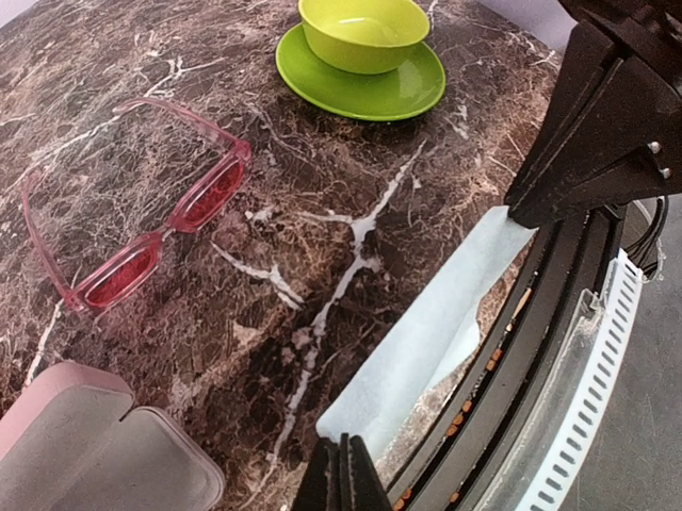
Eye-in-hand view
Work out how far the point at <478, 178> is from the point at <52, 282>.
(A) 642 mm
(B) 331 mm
B

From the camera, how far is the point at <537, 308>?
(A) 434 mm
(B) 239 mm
B

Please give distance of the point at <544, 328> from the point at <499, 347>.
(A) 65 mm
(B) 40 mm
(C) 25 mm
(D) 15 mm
B

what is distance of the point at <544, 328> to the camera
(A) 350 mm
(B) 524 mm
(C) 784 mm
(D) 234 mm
D

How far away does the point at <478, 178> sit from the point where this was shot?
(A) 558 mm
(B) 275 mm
B

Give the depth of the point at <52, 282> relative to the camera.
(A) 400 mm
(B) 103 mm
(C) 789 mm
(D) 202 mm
D

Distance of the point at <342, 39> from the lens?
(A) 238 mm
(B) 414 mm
A

